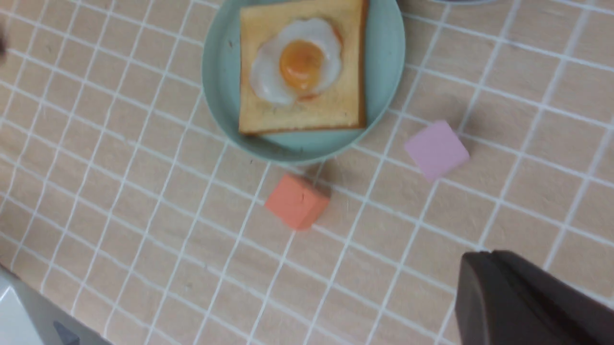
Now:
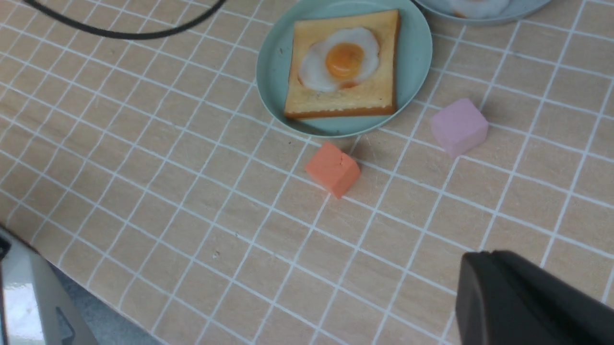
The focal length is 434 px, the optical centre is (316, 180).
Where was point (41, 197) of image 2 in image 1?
[11, 221]
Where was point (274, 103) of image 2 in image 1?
[228, 114]
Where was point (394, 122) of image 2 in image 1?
[364, 139]
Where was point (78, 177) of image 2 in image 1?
[41, 200]
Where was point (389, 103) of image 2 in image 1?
[356, 120]
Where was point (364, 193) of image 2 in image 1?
[335, 222]
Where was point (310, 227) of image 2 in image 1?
[280, 260]
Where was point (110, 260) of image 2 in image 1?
[88, 290]
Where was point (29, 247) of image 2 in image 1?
[11, 273]
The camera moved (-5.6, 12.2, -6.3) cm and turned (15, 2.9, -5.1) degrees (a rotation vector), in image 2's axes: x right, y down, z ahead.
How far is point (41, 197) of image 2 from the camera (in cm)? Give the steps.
Match in image 1: (11, 221)
Lens distortion: small
Without the rotation = (11, 221) rotated by (-15, -2.9, 5.1) degrees = (-49, 313)
Disparity in y = 313 - 197 = 116 px
Pixels from centre = 313 - 180 = 133 px
Depth = (focal length · move down - pixels from centre · move ahead) / disparity = (434 · 12.2 - 133 · (-6.3)) / 116 = (5294.8 - (-837.9)) / 116 = 6132.7 / 116 = 52.9 cm
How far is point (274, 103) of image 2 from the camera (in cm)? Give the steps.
Match in image 1: (228, 114)
Lens distortion: small
Without the rotation = (228, 114) rotated by (-15, -2.9, 5.1) degrees = (207, 219)
Disparity in y = 219 - 103 = 116 px
Pixels from centre = 219 - 180 = 39 px
Depth = (focal length · move down - pixels from centre · move ahead) / disparity = (434 · 12.2 - 39 · (-6.3)) / 116 = (5294.8 - (-245.7)) / 116 = 5540.5 / 116 = 47.8 cm
